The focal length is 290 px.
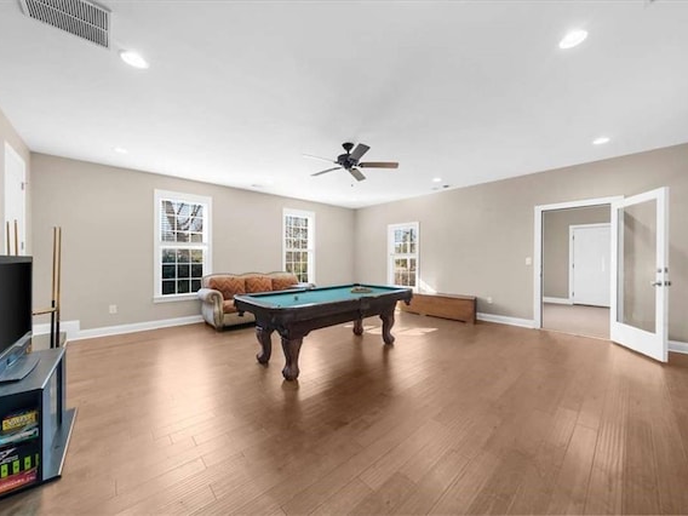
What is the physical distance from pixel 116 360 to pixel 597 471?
4.41 metres

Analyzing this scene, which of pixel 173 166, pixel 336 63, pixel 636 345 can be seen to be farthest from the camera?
pixel 173 166

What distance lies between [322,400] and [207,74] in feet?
9.06

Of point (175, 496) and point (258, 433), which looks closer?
point (175, 496)

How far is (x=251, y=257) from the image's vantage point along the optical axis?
6.07 m

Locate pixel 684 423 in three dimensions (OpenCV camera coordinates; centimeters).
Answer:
(245, 119, 202)

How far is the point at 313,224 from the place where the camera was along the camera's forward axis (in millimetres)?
7223

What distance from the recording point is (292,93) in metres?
2.51

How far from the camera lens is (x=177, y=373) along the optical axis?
9.89ft

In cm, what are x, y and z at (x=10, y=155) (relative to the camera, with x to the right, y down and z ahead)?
(-354, -109, 318)

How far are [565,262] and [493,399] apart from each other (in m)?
6.65

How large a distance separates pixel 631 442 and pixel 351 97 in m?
3.23

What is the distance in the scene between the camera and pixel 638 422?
2.05 m

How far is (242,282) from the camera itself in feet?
17.8

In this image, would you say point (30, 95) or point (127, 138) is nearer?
point (30, 95)

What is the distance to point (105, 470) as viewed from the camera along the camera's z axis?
1.67 meters

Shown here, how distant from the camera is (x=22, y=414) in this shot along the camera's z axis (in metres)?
1.61

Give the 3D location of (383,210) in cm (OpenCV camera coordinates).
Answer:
(101, -121, 734)

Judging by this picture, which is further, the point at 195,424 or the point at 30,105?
the point at 30,105

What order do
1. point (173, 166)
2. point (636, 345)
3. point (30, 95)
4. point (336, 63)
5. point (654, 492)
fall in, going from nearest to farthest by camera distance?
point (654, 492), point (336, 63), point (30, 95), point (636, 345), point (173, 166)

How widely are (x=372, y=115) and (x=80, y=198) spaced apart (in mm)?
4404

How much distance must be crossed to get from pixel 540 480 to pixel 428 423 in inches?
27.9

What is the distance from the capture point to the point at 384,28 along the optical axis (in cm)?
178
